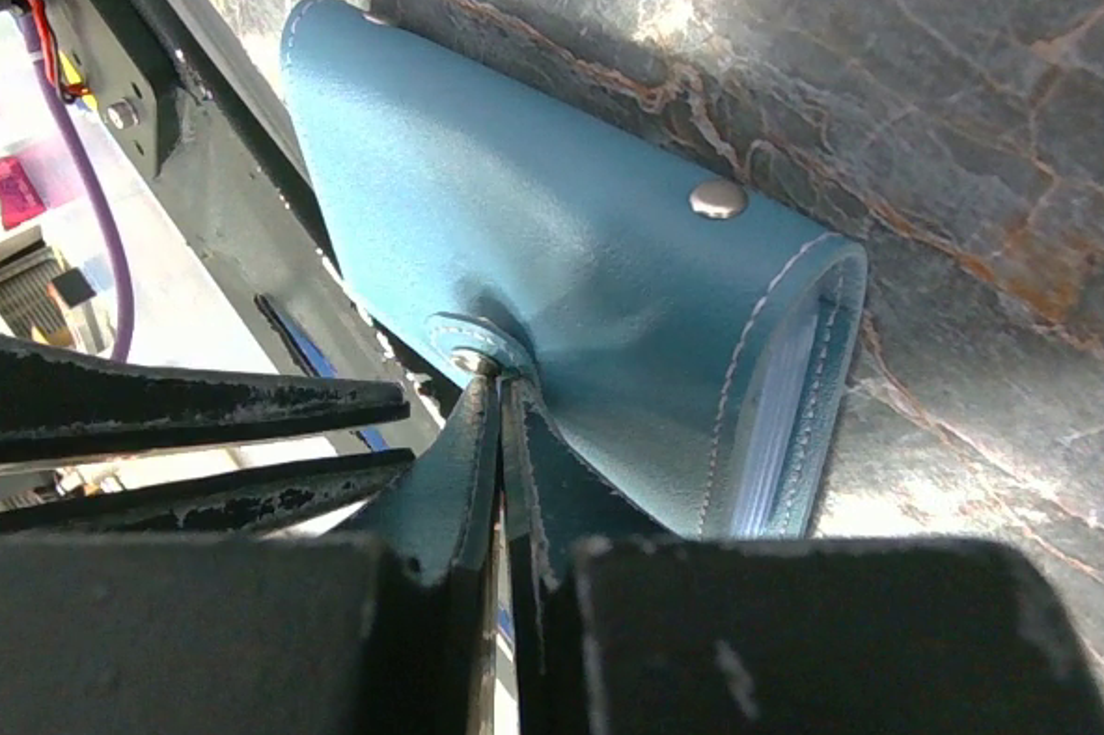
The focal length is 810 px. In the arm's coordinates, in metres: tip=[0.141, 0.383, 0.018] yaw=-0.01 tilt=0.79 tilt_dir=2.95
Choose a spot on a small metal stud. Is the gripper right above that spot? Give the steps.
Small metal stud: at (717, 198)
Where the gripper would land: (569, 343)
Error right in the image ≈ 0.031 m
Error up in the image ≈ 0.058 m
Image right, in the arm's axes = (cos(yaw), sin(yaw)) = (cos(-0.01), sin(-0.01)) = (1.000, -0.010)
Image up, in the arm's axes = (-sin(yaw), cos(yaw)) = (0.010, 1.000)
Move = error right * image right + error up * image up = 0.031 * (1.000, -0.010) + 0.058 * (0.010, 1.000) = (0.032, 0.058) m
New position = tip + move = (0.141, 0.383) + (0.032, 0.058) = (0.173, 0.441) m
Distance to move = sqrt(0.032^2 + 0.058^2) = 0.066 m
Lined up (within 0.02 m)? 0.066 >= 0.02, so no
